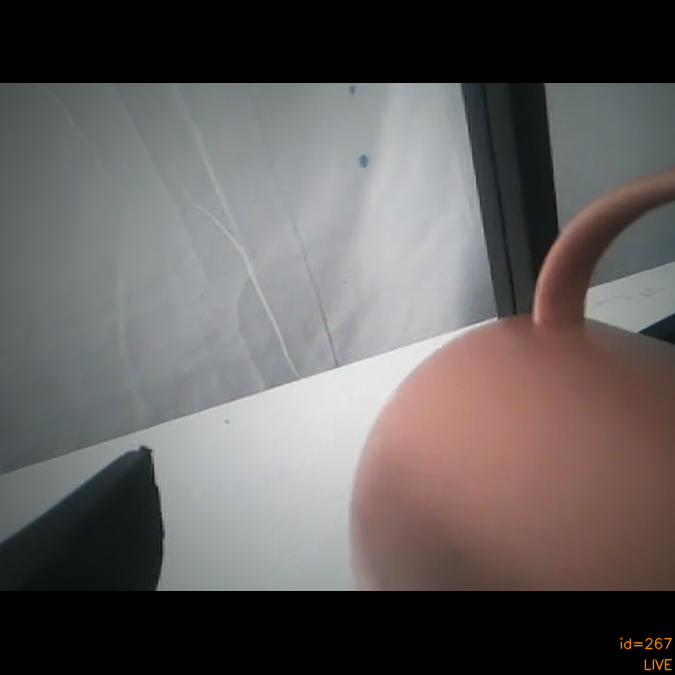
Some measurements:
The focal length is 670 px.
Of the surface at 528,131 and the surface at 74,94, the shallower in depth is the surface at 528,131.
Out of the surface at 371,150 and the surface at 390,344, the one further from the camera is the surface at 390,344.
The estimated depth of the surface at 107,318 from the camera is 26.0 inches.
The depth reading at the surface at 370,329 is 27.7 inches.
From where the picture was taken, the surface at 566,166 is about 26.3 inches away.
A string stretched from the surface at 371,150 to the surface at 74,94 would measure 10.1 inches.
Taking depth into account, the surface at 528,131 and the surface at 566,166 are 21.3 inches apart.
